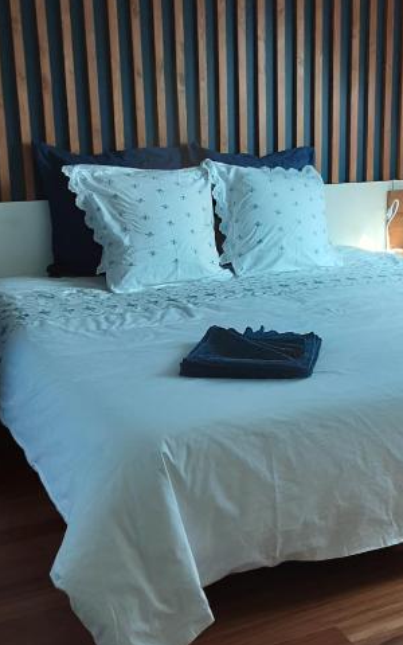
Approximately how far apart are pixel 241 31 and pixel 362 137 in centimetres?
87

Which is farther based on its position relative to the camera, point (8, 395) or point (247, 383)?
point (8, 395)

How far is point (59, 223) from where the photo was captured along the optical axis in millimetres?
3533

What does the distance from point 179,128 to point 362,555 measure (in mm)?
2287

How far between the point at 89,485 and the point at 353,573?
32.7 inches

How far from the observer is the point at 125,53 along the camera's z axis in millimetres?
3736

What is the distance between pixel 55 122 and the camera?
3.64 metres

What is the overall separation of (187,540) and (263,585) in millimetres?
452

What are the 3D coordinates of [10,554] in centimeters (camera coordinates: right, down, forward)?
(-55, 67, 241)

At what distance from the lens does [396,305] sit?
290cm

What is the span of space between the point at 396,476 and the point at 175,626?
0.66 metres

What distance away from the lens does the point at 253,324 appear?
2.71m

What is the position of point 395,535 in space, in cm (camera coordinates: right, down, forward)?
(50, 55, 211)

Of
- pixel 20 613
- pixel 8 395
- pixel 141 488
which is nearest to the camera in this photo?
pixel 141 488

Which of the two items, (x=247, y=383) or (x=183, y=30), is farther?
(x=183, y=30)

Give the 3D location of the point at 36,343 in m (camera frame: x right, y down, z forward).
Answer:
(-0.51, 0.06, 2.58)

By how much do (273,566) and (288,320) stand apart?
914mm

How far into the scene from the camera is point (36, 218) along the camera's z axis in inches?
144

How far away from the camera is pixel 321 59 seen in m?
4.11

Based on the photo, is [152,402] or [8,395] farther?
[8,395]

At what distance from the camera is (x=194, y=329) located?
2658mm

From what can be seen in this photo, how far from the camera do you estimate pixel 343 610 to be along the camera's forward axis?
2.07 m

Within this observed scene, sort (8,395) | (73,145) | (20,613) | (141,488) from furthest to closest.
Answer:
(73,145), (8,395), (20,613), (141,488)
